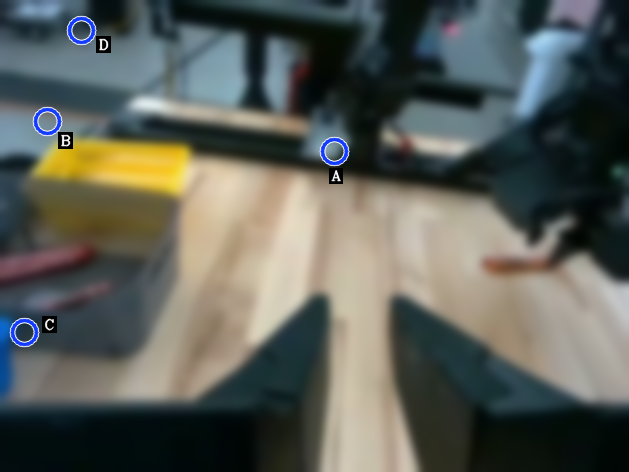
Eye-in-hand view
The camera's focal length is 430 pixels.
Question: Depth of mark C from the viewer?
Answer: 0.33 m.

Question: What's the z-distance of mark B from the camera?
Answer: 2.45 m.

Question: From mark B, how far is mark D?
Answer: 1.75 m.

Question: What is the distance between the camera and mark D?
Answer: 3.71 m.

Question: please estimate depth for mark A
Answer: 0.63 m.

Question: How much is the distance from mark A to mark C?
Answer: 0.44 m.

